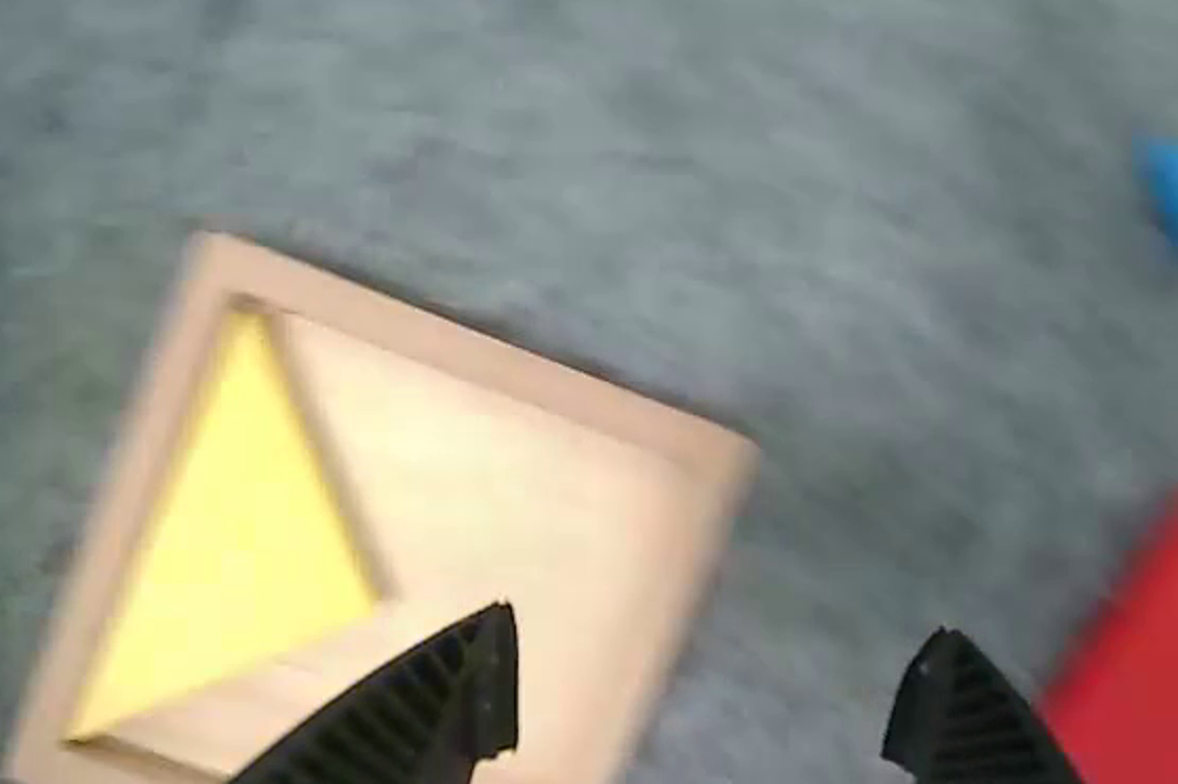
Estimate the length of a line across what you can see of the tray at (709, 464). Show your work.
True span ≈ 12.6 cm
Edges: (98, 499), (653, 705)
Span in pixels = √((653 − 98)² + (705 − 499)²) = 592 px
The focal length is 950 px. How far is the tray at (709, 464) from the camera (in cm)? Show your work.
Distance from the camera = focal length × true span ÷ span in pixels = 950 × 12.6 ÷ 592 = 20.2 cm
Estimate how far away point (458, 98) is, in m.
0.20
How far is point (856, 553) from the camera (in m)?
0.21
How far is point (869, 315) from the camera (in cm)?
21.1
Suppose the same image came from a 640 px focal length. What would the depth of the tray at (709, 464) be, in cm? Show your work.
Distance from the camera = focal length × true span ÷ span in pixels = 640 × 12.6 ÷ 592 = 13.6 cm
